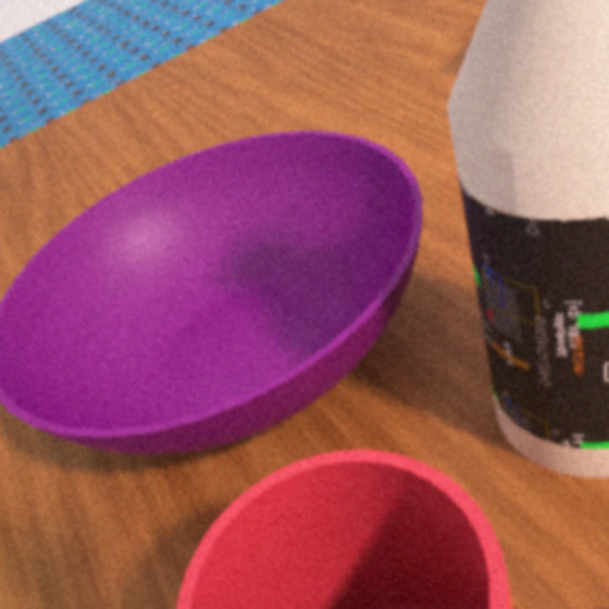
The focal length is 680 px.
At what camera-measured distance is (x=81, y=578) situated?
237 mm

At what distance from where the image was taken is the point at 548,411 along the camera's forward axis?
19.5 centimetres

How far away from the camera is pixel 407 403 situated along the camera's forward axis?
0.25 meters

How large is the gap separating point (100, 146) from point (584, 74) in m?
0.47

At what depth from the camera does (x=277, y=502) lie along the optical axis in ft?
0.49

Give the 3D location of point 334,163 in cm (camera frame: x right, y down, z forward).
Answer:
(1.4, -6.4, 31.9)

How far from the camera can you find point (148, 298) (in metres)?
0.34

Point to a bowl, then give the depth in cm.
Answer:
[209, 293], 33.9 cm

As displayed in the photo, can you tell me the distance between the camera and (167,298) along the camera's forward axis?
33.9cm

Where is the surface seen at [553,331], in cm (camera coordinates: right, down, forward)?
(6.4, 0.7, 17.3)

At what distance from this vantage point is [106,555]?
0.792ft

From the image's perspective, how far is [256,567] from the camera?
0.505ft

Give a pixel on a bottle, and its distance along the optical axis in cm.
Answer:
[595, 140], 13.7 cm
